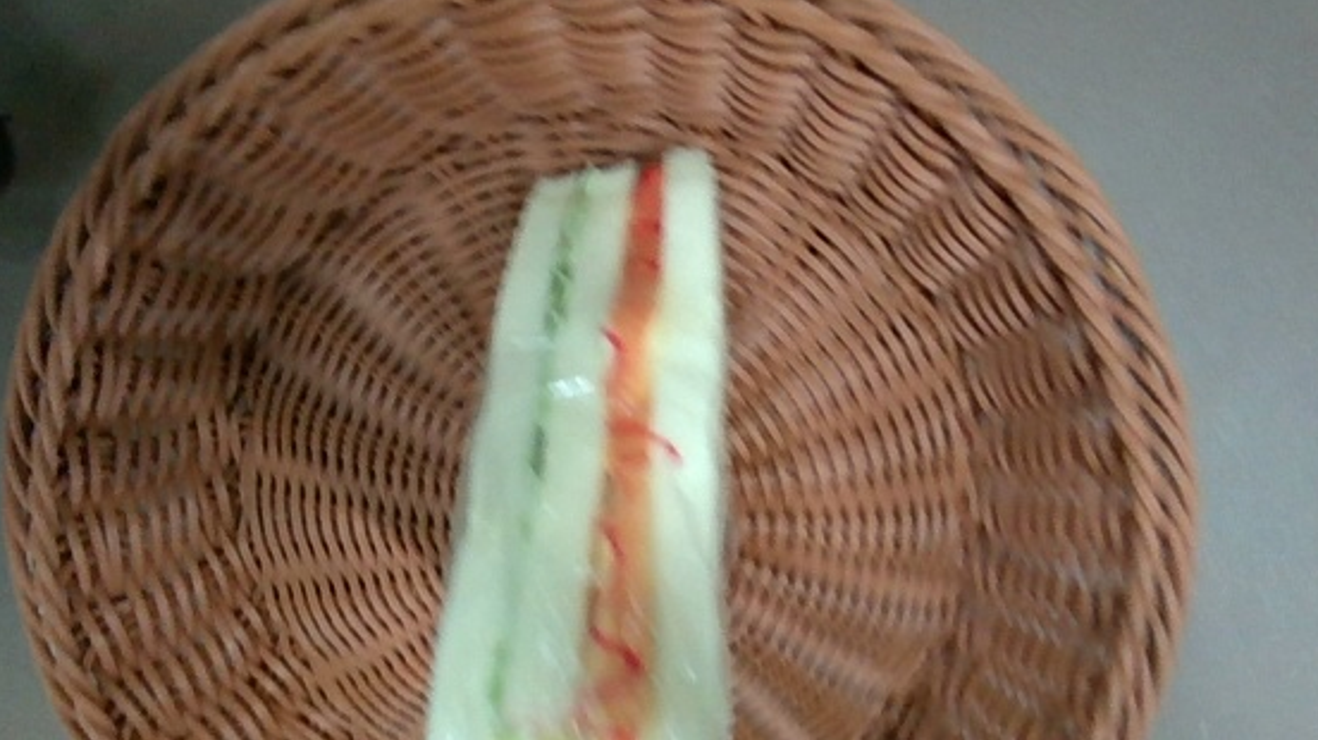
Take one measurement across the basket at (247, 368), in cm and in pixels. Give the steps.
Real size ≈ 28.0 cm
Edge pixels: (8, 443), (1187, 443)
Size in pixels = 1187 − 8 = 1179 px
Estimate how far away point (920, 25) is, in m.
0.199
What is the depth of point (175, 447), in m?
0.244
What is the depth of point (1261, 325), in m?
0.257
